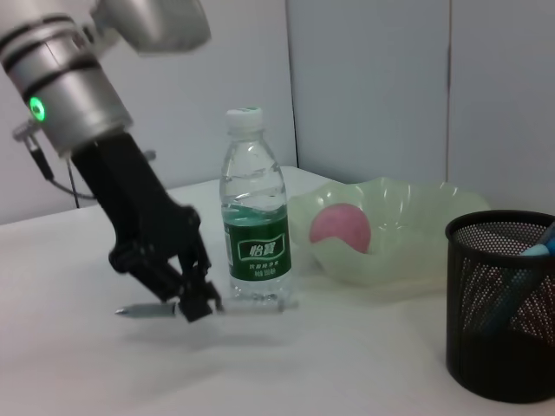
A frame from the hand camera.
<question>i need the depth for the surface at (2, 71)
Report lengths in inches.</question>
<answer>Approx. 30.3 in</answer>
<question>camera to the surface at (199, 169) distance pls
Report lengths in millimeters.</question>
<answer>Approx. 947 mm</answer>
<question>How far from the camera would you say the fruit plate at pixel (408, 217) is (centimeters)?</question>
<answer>Approx. 62.8 cm</answer>
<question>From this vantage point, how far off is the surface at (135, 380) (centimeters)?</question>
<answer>Approx. 39.7 cm</answer>
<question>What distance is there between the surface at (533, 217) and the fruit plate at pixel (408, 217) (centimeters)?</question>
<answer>Approx. 26.2 cm</answer>
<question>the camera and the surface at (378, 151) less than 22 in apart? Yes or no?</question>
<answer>No</answer>
